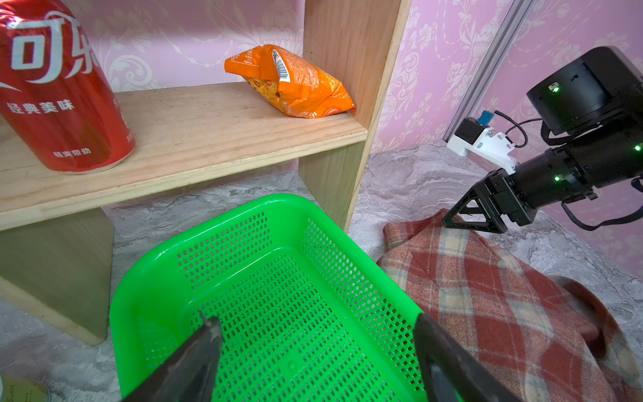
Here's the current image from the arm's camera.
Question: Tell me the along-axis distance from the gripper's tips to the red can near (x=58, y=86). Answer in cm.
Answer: 10.3 centimetres

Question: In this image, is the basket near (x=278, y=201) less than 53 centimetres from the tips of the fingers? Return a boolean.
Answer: True

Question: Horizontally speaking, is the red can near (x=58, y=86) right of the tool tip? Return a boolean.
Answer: False

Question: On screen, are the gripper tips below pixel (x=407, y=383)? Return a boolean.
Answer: False

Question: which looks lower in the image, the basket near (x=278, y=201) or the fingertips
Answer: The fingertips

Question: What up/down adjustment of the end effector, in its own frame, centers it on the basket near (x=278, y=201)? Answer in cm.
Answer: Down 8.3 centimetres

